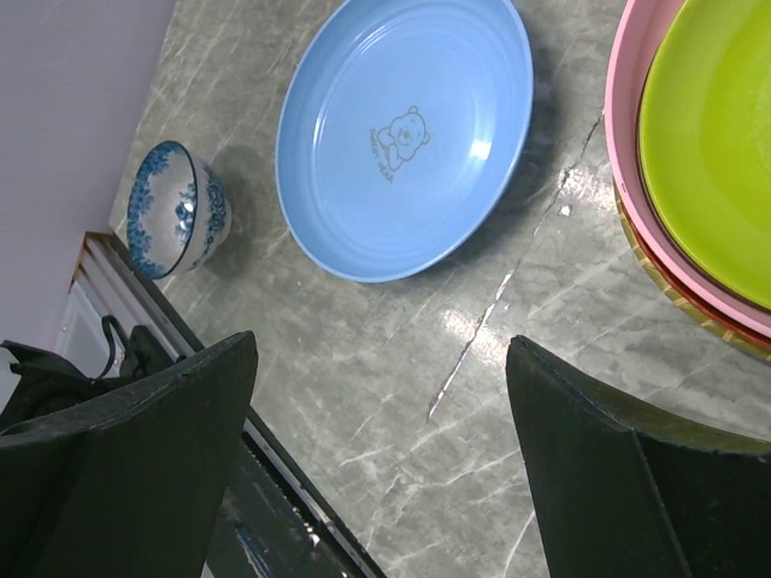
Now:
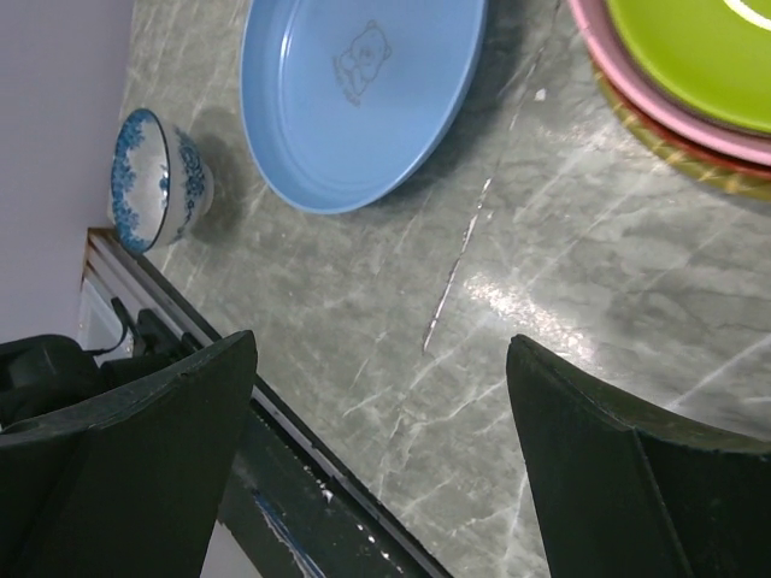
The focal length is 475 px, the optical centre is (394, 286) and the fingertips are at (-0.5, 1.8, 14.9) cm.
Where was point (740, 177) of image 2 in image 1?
[733, 333]
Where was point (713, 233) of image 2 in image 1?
[705, 363]
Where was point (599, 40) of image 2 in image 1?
[630, 195]
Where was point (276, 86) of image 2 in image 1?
[311, 142]
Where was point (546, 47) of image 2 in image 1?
[575, 170]
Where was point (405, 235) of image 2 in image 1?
[422, 308]
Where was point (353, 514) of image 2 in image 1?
[338, 561]
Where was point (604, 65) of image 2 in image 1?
[632, 217]
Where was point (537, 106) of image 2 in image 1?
[561, 219]
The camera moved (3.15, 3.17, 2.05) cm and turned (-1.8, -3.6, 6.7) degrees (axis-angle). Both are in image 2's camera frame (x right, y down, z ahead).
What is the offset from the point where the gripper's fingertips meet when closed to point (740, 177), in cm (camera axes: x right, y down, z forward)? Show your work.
Match in image 1: (733, 333)
Lens distortion: small
Corrected for the turn = (733, 333) rotated by (1.8, 3.6, -6.7) degrees = (782, 276)
Disparity in y = 276 - 177 = 99 px
Pixels from centre = 276 - 286 = -10 px
Depth = (focal length * move down - pixels from centre * move ahead) / disparity = (475 * 3.17 - (-10) * 2.05) / 99 = (1505.75 - (-20.5)) / 99 = 1526.25 / 99 = 15.4 cm
Right of the camera = (x - centre x) * depth / focal length = (740 - 394) * 15.4 / 475 = 11.2 cm
Down from the camera = (y - centre y) * depth / focal length = (177 - 286) * 15.4 / 475 = -3.5 cm
From the fingertips = (right, down, depth) - fingertips = (11.2, -3.5, 15.4) - (-0.5, 1.8, 14.9) = (11.7, -5.3, 0.5) cm
Between the fingers? no
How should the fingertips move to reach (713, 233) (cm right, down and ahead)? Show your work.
Match in image 1: (705, 363)
Lens distortion: small
Corrected for the turn = (705, 363) rotated by (1.8, 3.6, -6.7) degrees = (755, 311)
Disparity in y = 311 - 233 = 78 px
Pixels from centre = 311 - 286 = 25 px
Depth = (focal length * move down - pixels from centre * move ahead) / disparity = (475 * 3.17 - 25 * 2.05) / 78 = (1505.75 - 51.25) / 78 = 1454.5 / 78 = 18.6 cm
Right of the camera = (x - centre x) * depth / focal length = (713 - 394) * 18.6 / 475 = 12.5 cm
Down from the camera = (y - centre y) * depth / focal length = (233 - 286) * 18.6 / 475 = -2.1 cm
From the fingertips = (right, down, depth) - fingertips = (12.5, -2.1, 18.6) - (-0.5, 1.8, 14.9) = (13.0, -3.9, 3.7) cm
Between the fingers? no
